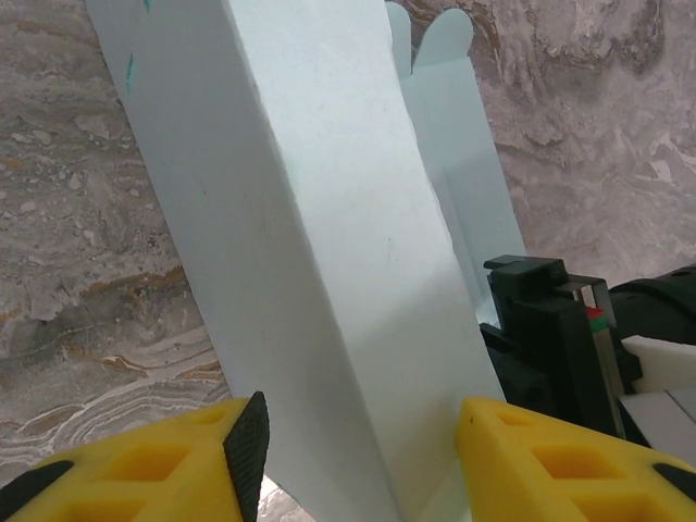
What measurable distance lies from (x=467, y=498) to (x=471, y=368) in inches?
1.09

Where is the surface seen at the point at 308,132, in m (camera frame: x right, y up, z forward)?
(-0.008, 0.024, 0.080)

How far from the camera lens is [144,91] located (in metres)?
0.13

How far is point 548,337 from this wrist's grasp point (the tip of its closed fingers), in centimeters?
6.3

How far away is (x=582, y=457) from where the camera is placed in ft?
0.23

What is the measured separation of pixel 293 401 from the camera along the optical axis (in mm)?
111

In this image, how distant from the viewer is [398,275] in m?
0.09

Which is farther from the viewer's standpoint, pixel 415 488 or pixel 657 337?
pixel 657 337

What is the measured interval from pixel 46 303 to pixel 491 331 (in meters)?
0.15

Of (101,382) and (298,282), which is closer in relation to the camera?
(298,282)

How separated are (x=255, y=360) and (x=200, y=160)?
2.31 inches

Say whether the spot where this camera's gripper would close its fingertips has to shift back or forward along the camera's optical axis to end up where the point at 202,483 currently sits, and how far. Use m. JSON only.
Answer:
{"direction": "back", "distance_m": 0.032}

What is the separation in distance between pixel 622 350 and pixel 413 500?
7.7cm

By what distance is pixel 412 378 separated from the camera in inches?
3.40

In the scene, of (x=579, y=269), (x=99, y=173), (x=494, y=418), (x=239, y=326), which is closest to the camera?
(x=494, y=418)

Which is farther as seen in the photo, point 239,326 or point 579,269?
point 579,269

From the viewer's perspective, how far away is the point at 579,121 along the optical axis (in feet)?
1.00

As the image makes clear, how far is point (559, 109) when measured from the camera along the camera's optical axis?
0.967 ft

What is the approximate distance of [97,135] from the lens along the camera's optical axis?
5.86 inches

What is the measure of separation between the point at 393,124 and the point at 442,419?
0.06 meters

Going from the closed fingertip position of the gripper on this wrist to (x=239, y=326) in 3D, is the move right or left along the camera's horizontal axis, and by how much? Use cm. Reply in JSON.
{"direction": "left", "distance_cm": 3.5}

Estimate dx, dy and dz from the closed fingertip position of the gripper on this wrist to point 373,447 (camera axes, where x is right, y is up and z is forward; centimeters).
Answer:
(0.3, -0.1, -1.0)

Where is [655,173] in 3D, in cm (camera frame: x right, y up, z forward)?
(25.7, 7.5, 35.9)

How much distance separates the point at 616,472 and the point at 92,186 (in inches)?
6.47

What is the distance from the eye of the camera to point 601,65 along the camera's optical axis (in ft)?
1.08

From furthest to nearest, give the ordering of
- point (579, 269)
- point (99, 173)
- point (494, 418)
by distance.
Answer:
1. point (579, 269)
2. point (99, 173)
3. point (494, 418)

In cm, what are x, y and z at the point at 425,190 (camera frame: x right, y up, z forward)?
(1.6, 1.5, 9.2)
